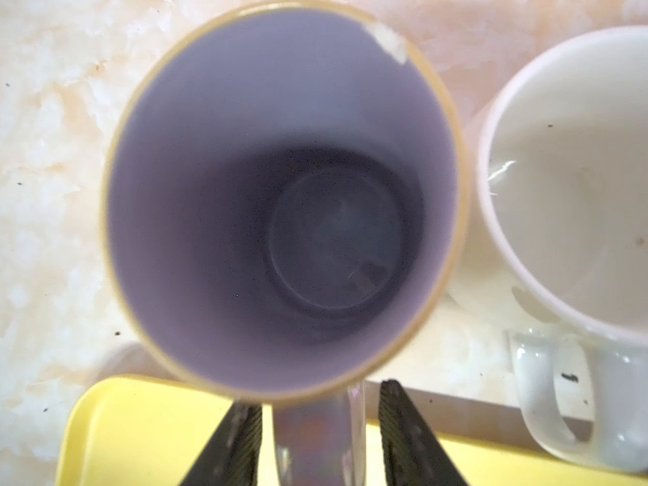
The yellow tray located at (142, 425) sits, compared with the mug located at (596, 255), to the left in the photo.
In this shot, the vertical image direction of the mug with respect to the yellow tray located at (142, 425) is up.
